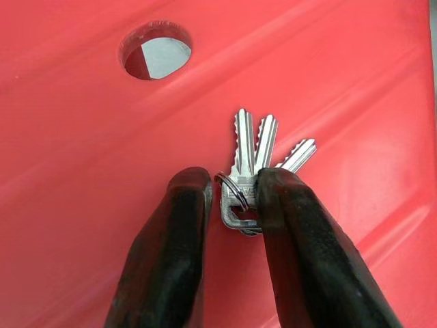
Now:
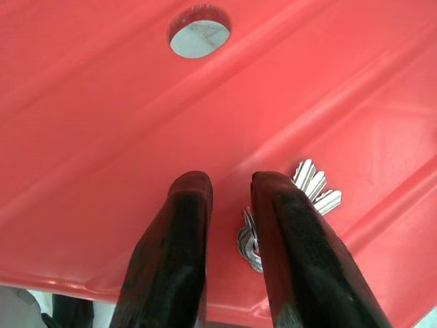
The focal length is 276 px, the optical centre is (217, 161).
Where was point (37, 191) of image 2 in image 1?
out of view
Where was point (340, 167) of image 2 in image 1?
hidden
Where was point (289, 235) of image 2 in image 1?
on the gripper
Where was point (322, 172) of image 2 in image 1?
hidden
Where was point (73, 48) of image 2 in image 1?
out of view
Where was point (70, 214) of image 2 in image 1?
out of view
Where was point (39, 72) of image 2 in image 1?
out of view
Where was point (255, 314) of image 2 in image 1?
out of view
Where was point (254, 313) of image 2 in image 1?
out of view
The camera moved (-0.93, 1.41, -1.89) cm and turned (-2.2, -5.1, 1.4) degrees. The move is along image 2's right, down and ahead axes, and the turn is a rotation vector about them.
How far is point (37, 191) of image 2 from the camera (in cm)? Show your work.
Same point in image 1: out of view, so can't triangulate
Depth by eye ≈ 11.7 cm
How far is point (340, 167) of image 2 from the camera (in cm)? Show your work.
Same point in image 1: hidden, so can't triangulate
Depth by eye ≈ 12.0 cm
